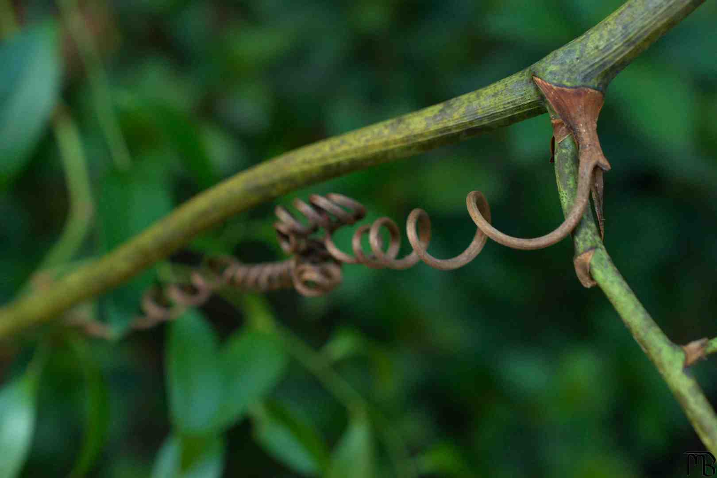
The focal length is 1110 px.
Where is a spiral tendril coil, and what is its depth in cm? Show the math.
Pixel: (327, 258)
Edges: (148, 290), (588, 193)
Size in pixels = sqrt((588 - 148)^2 + (290 - 193)^2) = 451 px
Real size: about 6.6 cm
Distance = focal length * real size / size in pixels = 1110 * 6.6 / 451 = 16.2 cm
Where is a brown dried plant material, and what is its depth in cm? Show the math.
Pixel: (583, 132)
Edges: (564, 87), (604, 235)
Size in pixels = sqrt((604 - 564)^2 + (235 - 87)^2) = 153 px
Real size: about 1.8 cm
Distance = focal length * real size / size in pixels = 1110 * 1.8 / 153 = 13.1 cm
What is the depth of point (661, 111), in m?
0.248
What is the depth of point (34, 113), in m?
0.243
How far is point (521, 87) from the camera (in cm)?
13.4
